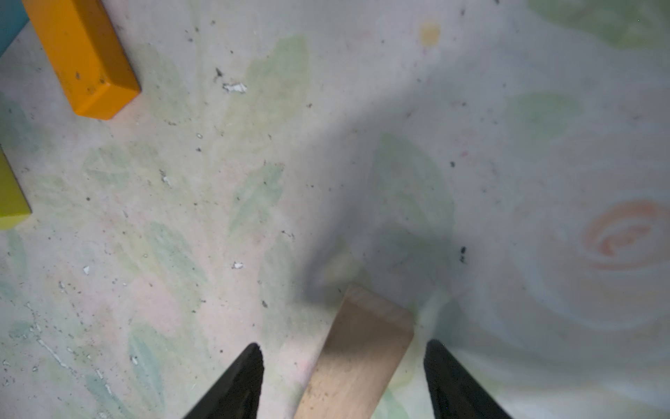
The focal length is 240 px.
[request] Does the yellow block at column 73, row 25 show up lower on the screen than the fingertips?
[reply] No.
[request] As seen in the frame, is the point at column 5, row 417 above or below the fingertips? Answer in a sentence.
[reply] The point at column 5, row 417 appears below the fingertips in the frame.
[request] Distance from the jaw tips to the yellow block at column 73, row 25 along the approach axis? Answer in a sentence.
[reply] The remaining forward travel before the fingers are even with the yellow block at column 73, row 25 is 6.7 cm.
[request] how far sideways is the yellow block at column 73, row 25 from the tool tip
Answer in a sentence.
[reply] Lining my fingers up with the yellow block at column 73, row 25 takes a sideways move of 12.0 cm to the left.
